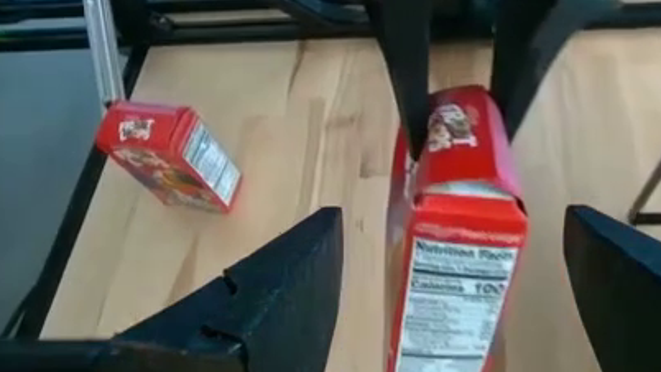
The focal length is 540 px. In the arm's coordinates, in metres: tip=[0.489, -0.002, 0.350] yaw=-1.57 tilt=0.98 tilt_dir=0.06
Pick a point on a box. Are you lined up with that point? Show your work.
Box: at (452, 270)
Going straight down, the gripper lands at: (466, 366)
Offset right in the picture: about -0.003 m
Offset up in the picture: about 0.022 m
Picture right, in the arm's axes = (cos(yaw), sin(yaw)) = (cos(-1.57), sin(-1.57)) = (0.001, -1.000)
Picture up, in the arm's axes = (-sin(yaw), cos(yaw)) = (1.000, 0.001)
Move = offset right * picture right + offset up * picture up = -0.003 * (0.001, -1.000) + 0.022 * (1.000, 0.001) = (0.022, 0.003) m
Target = tip + move = (0.489, -0.002) + (0.022, 0.003) = (0.511, 0.001) m
Length of the move = sqrt(0.022^2 + 0.003^2) = 0.022 m
Lined up (within 0.02 m)? 0.022 >= 0.02, so no
